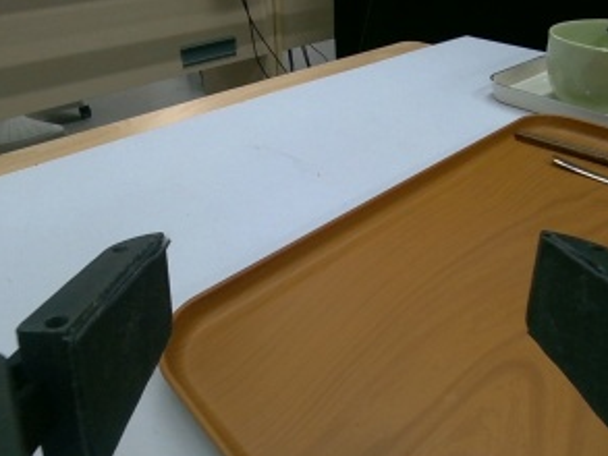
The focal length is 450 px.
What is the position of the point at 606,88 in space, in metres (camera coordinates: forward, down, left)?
(0.372, -0.116, -0.252)

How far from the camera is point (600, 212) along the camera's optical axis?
0.285 meters

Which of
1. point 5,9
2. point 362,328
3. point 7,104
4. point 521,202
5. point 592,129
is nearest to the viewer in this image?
point 362,328

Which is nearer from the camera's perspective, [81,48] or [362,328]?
[362,328]

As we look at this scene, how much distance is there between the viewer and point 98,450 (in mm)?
69

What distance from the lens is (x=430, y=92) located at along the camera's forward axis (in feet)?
1.566

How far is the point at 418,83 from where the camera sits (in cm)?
49.8

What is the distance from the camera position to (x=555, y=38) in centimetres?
38.9

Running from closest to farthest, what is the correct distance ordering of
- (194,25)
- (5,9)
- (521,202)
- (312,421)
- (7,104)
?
(312,421), (521,202), (5,9), (7,104), (194,25)

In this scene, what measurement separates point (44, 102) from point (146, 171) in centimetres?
114.6

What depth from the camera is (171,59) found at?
1436 mm

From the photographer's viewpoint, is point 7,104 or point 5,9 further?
point 7,104

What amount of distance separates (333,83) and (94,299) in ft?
1.551

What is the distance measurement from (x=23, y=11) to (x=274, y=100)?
1.038 metres

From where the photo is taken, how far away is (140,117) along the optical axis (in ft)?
1.594

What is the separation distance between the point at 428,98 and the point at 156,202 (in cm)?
29.7

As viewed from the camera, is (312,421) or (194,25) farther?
(194,25)

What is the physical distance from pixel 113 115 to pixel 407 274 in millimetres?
2060

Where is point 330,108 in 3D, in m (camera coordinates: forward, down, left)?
(0.445, -0.118, -0.027)

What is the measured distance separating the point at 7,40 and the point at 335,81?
1.058 meters

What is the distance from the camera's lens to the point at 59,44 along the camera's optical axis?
121.8 centimetres

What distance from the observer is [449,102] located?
0.450 meters

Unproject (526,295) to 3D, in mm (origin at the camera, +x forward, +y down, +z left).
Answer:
(227, 34, -112)
